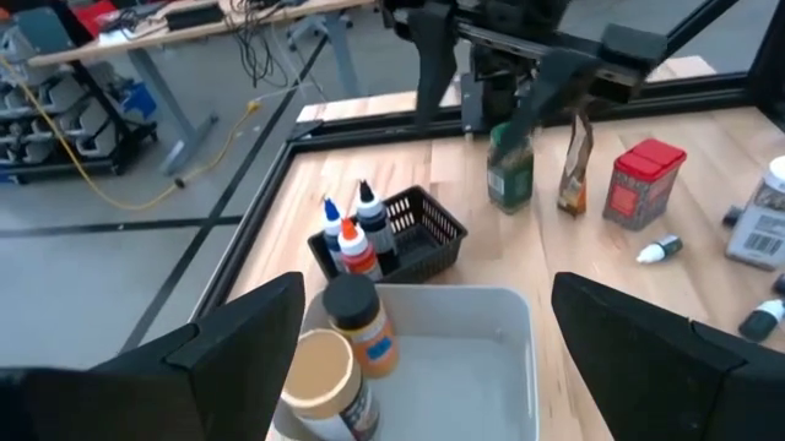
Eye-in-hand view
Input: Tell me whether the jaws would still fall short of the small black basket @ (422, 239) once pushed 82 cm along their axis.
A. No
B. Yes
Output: A. No
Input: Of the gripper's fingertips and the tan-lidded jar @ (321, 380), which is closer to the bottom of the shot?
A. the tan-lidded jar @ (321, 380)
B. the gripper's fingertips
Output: A. the tan-lidded jar @ (321, 380)
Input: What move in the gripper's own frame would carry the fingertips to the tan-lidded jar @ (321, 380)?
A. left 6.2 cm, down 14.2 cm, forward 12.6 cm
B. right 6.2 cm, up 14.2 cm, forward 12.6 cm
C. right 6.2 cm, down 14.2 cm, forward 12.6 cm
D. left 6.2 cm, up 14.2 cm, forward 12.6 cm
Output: A. left 6.2 cm, down 14.2 cm, forward 12.6 cm
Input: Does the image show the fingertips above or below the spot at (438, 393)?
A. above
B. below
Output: A. above
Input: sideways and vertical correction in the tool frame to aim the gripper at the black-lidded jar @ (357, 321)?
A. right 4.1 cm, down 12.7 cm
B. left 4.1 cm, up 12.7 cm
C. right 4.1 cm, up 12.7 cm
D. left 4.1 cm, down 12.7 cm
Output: D. left 4.1 cm, down 12.7 cm
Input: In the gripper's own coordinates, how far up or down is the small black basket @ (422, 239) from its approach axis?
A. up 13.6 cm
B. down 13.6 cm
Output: B. down 13.6 cm
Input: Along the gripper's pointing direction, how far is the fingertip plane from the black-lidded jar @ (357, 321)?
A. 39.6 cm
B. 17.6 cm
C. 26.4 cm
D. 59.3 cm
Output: B. 17.6 cm
